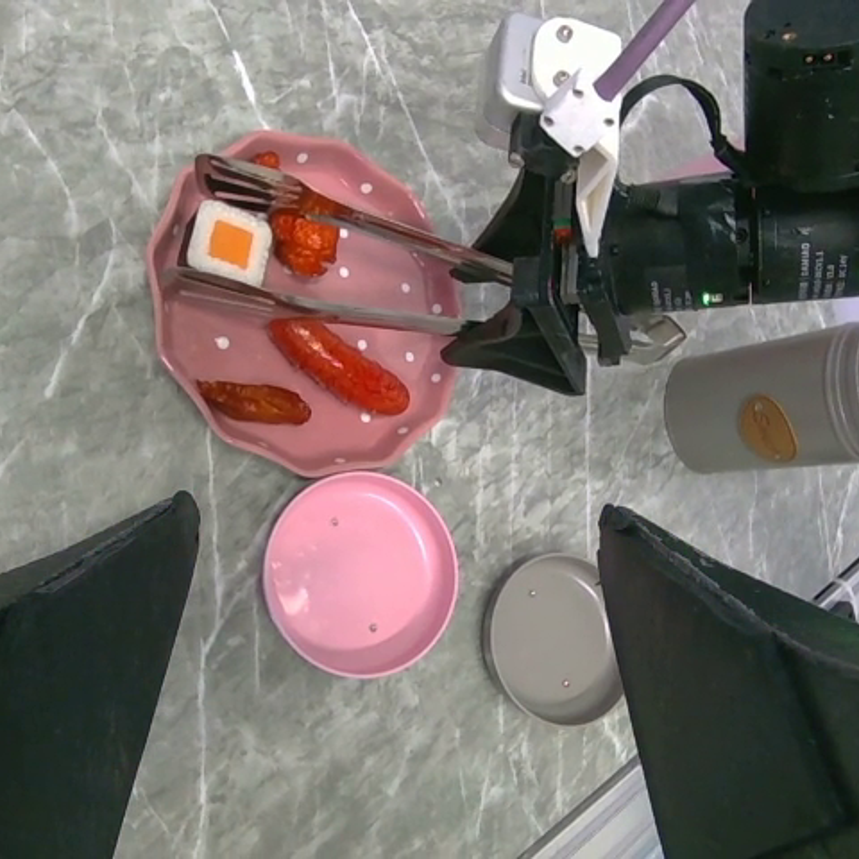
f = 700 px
Query: I need the distance between the fingertips and the pink plate at column 360, row 564.
(A) 266 mm (B) 126 mm
Result: A
